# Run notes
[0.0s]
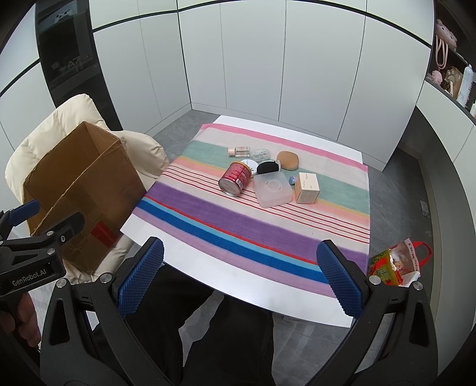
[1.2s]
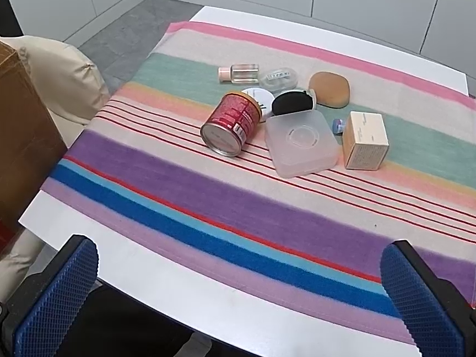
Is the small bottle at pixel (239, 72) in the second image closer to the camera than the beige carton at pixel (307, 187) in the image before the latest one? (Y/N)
N

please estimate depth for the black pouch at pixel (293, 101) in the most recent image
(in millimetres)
433 millimeters

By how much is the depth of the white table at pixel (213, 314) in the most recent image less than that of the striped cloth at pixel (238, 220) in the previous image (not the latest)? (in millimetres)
83 millimeters

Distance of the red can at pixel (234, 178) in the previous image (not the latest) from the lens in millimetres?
395 millimeters

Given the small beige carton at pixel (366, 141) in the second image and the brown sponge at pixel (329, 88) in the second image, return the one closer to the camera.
the small beige carton

